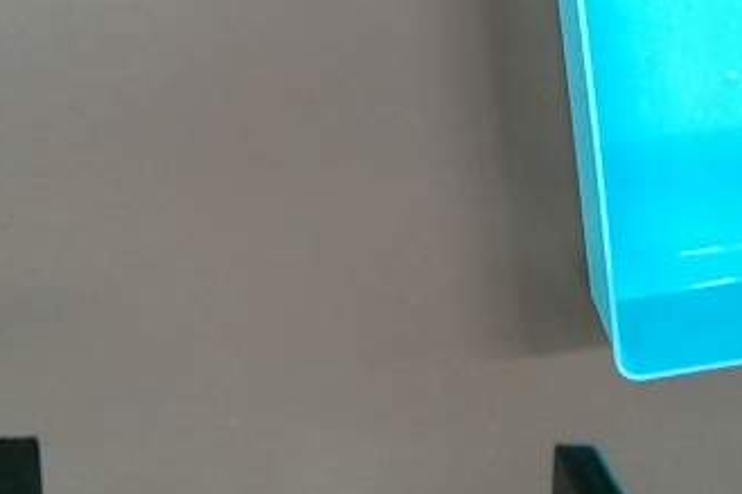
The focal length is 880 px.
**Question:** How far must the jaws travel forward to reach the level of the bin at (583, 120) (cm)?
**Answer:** approximately 38 centimetres

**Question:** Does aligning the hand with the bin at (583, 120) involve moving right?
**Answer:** yes

